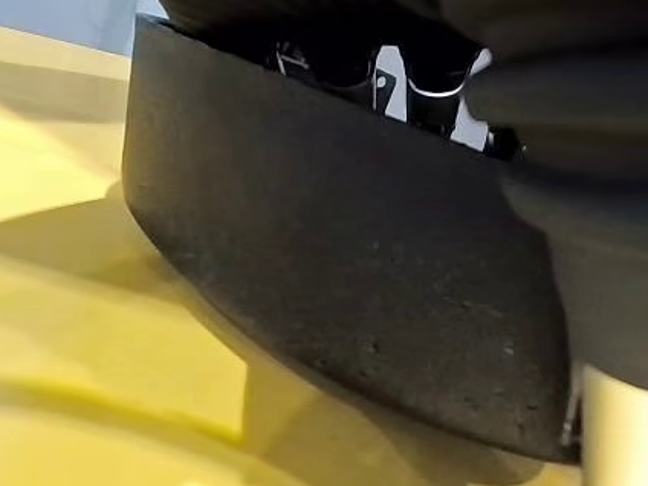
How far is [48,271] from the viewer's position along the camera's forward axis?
121 mm

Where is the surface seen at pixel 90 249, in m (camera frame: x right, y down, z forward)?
(-0.061, 0.003, 0.136)

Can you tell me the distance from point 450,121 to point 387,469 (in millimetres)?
122

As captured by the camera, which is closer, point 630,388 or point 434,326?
point 630,388

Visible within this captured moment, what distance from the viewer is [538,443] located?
81 millimetres

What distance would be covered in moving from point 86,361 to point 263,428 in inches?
1.42

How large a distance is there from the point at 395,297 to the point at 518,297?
0.075 feet

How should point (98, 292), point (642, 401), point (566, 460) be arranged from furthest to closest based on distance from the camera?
point (98, 292), point (566, 460), point (642, 401)

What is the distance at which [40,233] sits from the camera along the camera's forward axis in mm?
137

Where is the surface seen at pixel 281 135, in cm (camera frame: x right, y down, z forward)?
(-0.8, -2.0, 9.8)

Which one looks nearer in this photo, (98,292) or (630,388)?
(630,388)

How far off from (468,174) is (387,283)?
0.081 ft

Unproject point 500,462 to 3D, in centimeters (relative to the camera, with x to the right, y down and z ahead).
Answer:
(4.1, 5.0, 10.1)

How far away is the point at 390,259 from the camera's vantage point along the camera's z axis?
0.294ft

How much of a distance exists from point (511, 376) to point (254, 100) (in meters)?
0.072

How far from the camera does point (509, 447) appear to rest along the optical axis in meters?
0.084

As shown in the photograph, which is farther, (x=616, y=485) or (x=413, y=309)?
(x=413, y=309)

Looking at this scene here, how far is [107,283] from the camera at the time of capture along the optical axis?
4.84 inches

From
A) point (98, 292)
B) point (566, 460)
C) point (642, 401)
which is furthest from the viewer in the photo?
point (98, 292)

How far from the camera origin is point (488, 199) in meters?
0.080

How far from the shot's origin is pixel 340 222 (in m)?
0.094

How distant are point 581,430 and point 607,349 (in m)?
0.021

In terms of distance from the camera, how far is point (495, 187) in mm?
79
